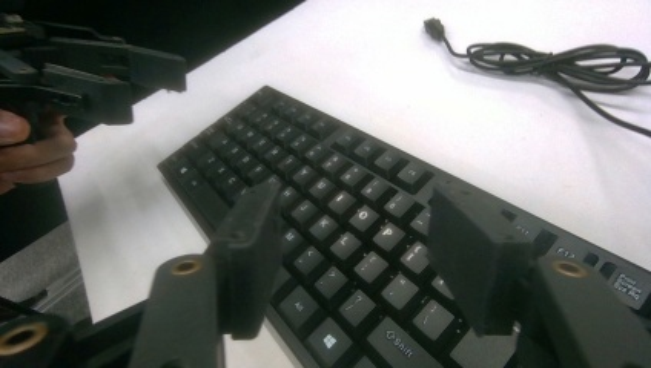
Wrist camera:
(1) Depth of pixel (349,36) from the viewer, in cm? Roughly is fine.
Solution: Somewhere near 39 centimeters.
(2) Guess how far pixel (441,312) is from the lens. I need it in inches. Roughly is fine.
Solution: Pixel (441,312) sits about 6 inches away.
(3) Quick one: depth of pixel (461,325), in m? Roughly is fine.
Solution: It's roughly 0.14 meters from the lens.
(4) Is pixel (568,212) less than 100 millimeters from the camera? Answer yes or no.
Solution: no
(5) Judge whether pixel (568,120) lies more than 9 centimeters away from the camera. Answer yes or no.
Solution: yes
